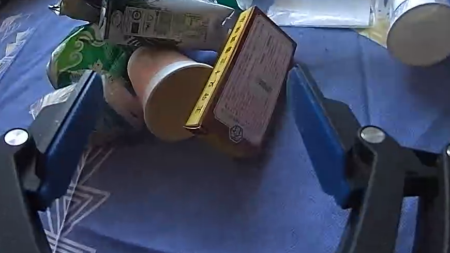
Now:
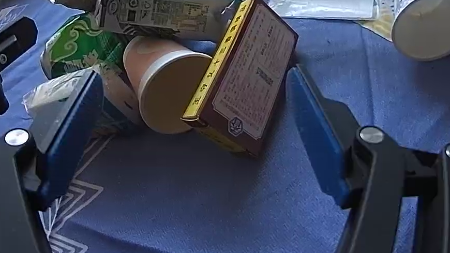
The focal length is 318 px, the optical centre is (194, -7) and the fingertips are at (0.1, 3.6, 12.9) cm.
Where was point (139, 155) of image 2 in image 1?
[143, 162]
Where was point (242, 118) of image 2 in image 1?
[243, 125]
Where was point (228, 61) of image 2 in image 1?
[228, 71]
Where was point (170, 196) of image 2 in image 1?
[174, 200]
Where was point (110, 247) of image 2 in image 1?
[116, 250]
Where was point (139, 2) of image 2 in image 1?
[142, 15]
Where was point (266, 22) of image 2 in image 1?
[264, 32]
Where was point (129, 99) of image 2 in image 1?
[133, 108]
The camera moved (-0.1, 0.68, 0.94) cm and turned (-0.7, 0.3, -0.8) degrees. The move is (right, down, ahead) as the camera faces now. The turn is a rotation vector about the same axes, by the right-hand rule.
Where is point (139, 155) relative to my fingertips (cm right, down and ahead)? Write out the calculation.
In image 1: (143, 162)
Lens distortion: too large to triangulate
Depth ≈ 24.9 cm
Right of the camera ≈ -4.8 cm
Down from the camera ≈ 14.1 cm
From the fingertips = (right, down, depth) − fingertips = (-4.8, 14.1, 24.9) − (0.1, 3.6, 12.9) = (-4.9, 10.5, 12.0) cm
Between the fingers? no
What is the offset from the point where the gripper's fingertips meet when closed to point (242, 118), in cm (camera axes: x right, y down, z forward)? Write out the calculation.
In image 1: (243, 125)
Lens distortion: too large to triangulate
Depth ≈ 20.9 cm
Right of the camera ≈ 3.4 cm
Down from the camera ≈ 8.8 cm
From the fingertips = (right, down, depth) − fingertips = (3.4, 8.8, 20.9) − (0.1, 3.6, 12.9) = (3.3, 5.2, 8.0) cm
Between the fingers? no
